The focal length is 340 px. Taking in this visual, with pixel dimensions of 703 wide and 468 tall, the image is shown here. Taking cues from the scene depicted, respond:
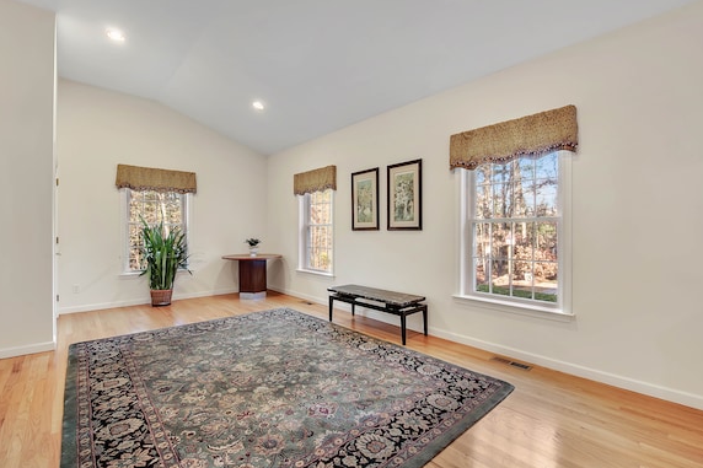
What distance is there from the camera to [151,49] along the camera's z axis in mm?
3960

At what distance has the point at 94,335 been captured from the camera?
3.79 metres

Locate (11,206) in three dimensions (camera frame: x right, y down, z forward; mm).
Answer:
(-3154, -252, 3124)

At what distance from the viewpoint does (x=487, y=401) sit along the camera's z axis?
2363 mm

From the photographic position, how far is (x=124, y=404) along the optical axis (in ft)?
7.49

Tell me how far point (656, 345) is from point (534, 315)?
0.80 metres

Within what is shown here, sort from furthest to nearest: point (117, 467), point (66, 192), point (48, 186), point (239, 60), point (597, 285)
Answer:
point (66, 192) → point (239, 60) → point (48, 186) → point (597, 285) → point (117, 467)

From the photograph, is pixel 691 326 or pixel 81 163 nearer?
pixel 691 326

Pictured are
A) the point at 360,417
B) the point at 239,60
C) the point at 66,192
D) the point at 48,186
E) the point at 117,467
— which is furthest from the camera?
the point at 66,192

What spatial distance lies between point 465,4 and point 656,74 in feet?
4.73

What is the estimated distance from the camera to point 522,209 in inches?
126

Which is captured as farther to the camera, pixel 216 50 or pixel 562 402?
pixel 216 50

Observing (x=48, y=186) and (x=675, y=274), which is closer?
(x=675, y=274)

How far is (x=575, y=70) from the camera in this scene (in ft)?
9.10

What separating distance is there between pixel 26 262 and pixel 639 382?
5.26 meters

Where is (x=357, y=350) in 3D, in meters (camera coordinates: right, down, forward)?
(0.05, 1.13, 3.33)

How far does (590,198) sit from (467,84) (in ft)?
5.26

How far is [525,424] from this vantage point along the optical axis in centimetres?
210

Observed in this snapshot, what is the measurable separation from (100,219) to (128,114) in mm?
1668

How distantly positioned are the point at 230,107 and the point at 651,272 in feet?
17.2

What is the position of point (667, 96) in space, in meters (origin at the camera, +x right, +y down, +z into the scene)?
(2.19, -0.95, 2.39)

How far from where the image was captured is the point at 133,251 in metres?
5.39

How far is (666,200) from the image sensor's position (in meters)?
2.40
